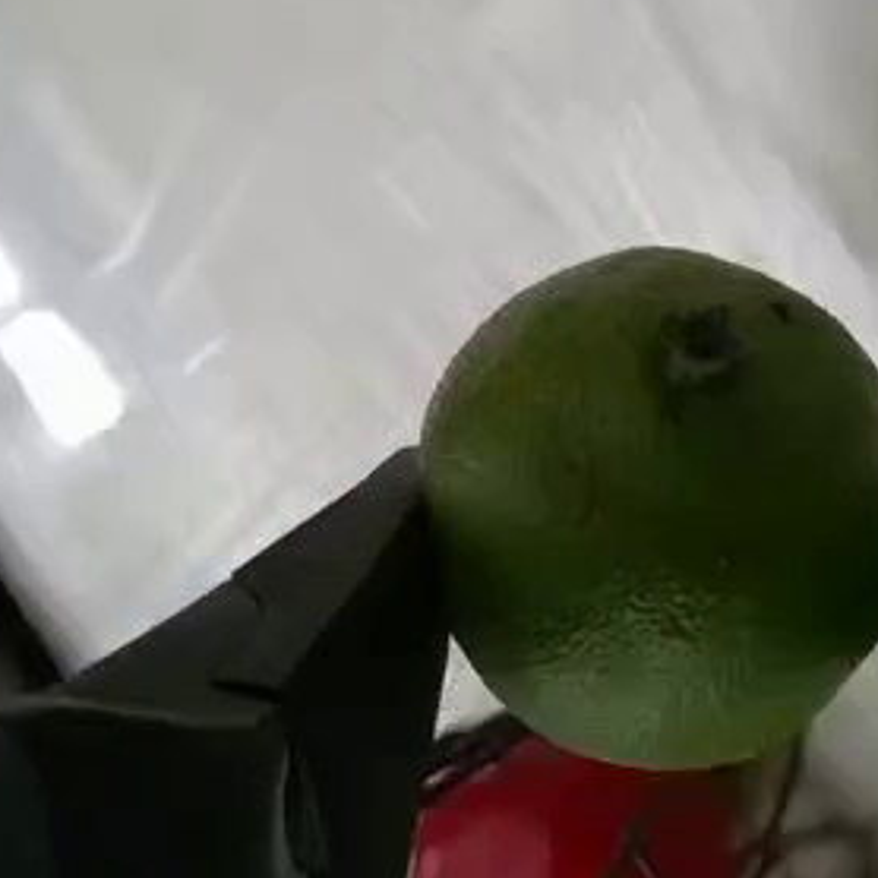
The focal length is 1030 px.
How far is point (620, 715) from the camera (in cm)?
8.7
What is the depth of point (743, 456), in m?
0.083
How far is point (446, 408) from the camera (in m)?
0.095
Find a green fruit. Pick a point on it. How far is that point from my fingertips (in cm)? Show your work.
Where the fingertips would meet: pixel (664, 505), depth ≈ 11.0 cm
Green fruit: pixel (667, 446), depth ≈ 8.2 cm
Forward = object depth - fingertip depth = 8.2 - 11.0 = -2.8 cm
Right of the fingertips ≈ -0.2 cm
Down from the fingertips ≈ -0.9 cm
Distance = sqrt(forward^2 + right^2 + down^2) = sqrt((-2.8)^2 + (-0.2)^2 + (-0.9)^2) = 2.9 cm
